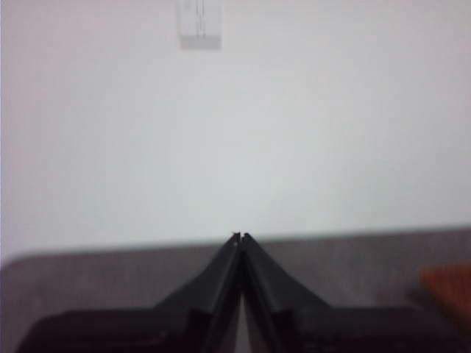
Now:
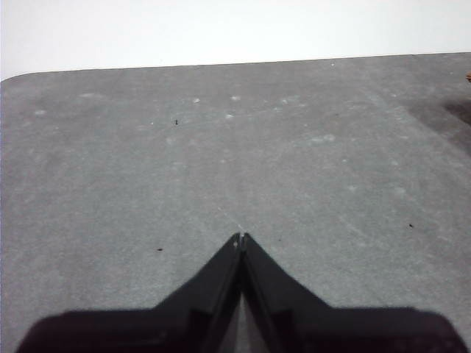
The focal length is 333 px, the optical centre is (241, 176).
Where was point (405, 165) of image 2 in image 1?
out of view
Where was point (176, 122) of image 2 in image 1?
hidden
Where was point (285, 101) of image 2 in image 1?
hidden
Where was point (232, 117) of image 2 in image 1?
hidden
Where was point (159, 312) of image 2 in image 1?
on the gripper
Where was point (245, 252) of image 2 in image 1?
on the gripper
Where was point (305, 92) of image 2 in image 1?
hidden
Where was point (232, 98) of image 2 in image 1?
hidden
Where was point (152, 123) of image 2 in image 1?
hidden
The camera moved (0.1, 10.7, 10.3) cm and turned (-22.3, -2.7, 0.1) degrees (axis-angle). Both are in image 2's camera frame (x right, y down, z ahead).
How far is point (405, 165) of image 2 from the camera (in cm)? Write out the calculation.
Match in image 1: out of view, so can't triangulate
Estimated depth ≈ 37.0 cm
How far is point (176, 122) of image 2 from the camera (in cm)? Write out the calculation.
Match in image 1: hidden, so can't triangulate
Estimated depth ≈ 47.6 cm
